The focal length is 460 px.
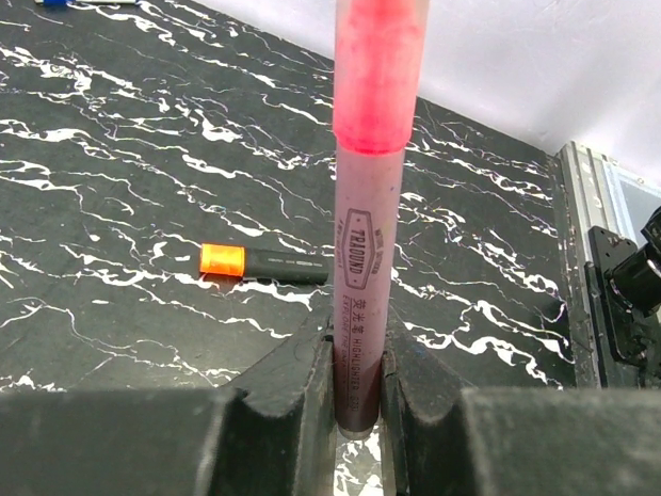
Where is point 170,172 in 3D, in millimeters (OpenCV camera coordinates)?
(-147, -70, 438)

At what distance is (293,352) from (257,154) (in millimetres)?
413

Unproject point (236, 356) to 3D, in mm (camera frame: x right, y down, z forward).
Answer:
(-69, 80, 346)

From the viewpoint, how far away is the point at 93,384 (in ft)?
1.012

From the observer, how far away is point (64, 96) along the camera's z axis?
0.461m

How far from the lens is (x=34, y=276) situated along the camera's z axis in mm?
343

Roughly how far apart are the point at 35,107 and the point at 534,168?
0.593 metres

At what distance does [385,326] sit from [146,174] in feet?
1.252

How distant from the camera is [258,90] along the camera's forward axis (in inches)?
21.92

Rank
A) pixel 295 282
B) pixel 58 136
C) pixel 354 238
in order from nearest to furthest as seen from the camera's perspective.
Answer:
1. pixel 354 238
2. pixel 295 282
3. pixel 58 136

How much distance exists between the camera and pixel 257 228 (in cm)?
42.6

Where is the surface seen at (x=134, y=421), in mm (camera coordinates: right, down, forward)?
(-14, 12, 33)

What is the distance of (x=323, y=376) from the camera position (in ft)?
0.297

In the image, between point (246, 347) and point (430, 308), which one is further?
point (430, 308)

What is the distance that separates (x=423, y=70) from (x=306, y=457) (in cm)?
68.3

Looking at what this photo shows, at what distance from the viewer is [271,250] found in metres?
0.413

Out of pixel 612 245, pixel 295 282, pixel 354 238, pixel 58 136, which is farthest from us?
pixel 612 245

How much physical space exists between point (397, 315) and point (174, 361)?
18.7 centimetres

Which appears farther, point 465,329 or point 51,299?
point 465,329

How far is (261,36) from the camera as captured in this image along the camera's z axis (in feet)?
2.075

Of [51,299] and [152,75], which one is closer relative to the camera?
[51,299]

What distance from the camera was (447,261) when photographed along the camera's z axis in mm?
469

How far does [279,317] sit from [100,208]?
17.3cm
